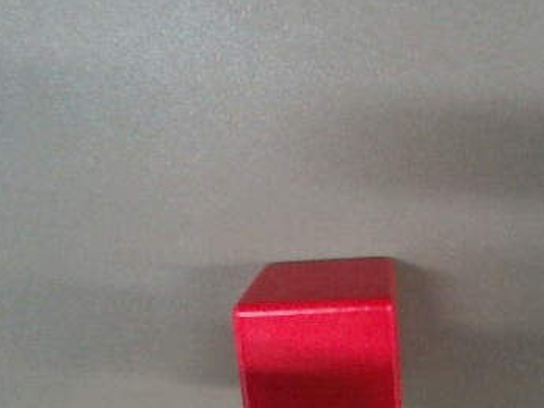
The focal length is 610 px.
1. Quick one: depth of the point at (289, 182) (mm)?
227 mm.
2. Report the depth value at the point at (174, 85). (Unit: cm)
23 cm.
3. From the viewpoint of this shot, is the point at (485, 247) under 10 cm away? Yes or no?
No.
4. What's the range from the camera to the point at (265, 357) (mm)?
190 mm.
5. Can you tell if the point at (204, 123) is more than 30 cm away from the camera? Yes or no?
No.
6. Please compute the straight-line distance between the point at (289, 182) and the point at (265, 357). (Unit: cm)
7 cm.
